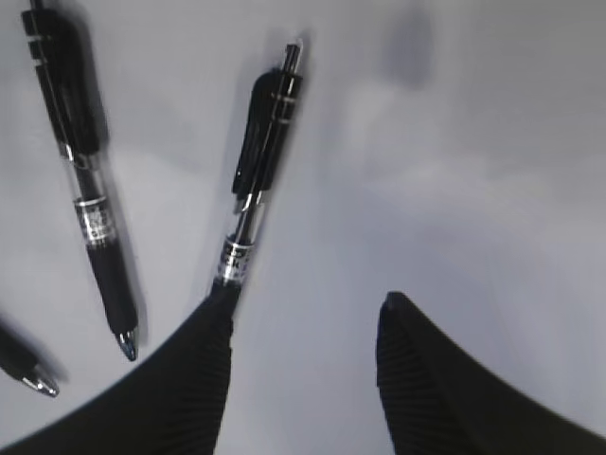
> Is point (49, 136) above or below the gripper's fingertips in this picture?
Above
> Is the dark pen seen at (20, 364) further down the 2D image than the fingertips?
Yes
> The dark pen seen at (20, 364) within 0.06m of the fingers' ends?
No
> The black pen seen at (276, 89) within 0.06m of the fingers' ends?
No
